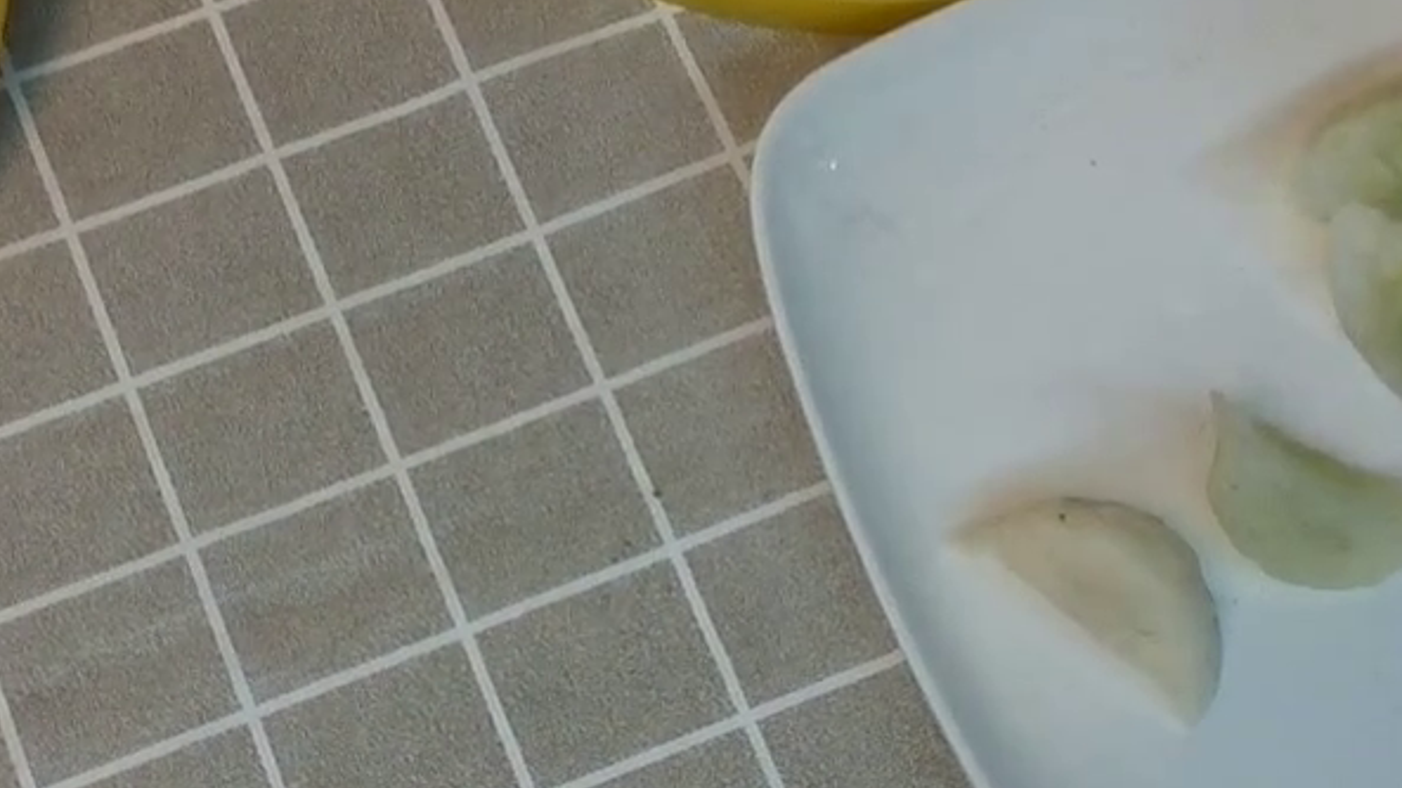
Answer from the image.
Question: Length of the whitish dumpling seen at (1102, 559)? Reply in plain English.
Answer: The actual length of the whitish dumpling seen at (1102, 559) is close to 4.8 centimetres.

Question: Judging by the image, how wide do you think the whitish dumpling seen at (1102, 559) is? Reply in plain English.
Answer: Side to side, the width of the whitish dumpling seen at (1102, 559) is about 2.6 centimetres.

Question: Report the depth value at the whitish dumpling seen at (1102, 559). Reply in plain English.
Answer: The whitish dumpling seen at (1102, 559) lies at roughly 42.6 centimetres from the camera.

